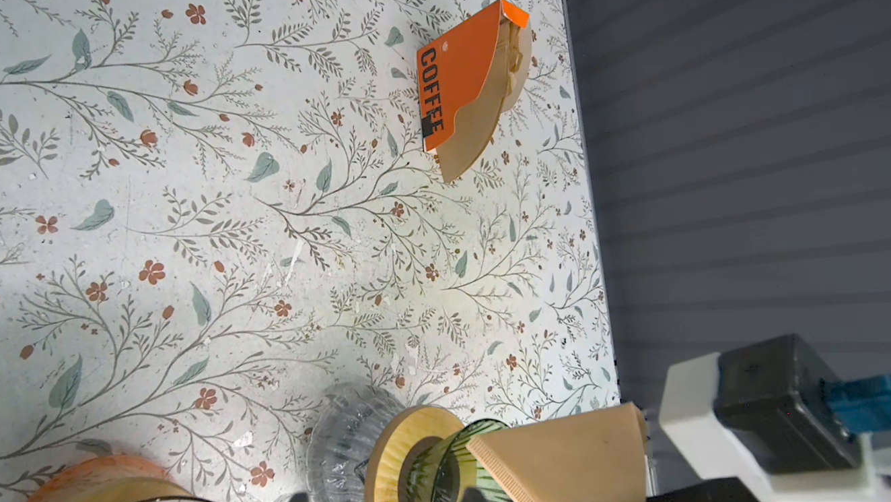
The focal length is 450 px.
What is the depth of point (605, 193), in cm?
79.9
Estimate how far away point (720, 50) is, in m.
0.658
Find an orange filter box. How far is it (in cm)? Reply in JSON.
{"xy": [475, 61], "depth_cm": 45.7}
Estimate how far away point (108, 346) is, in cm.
30.7
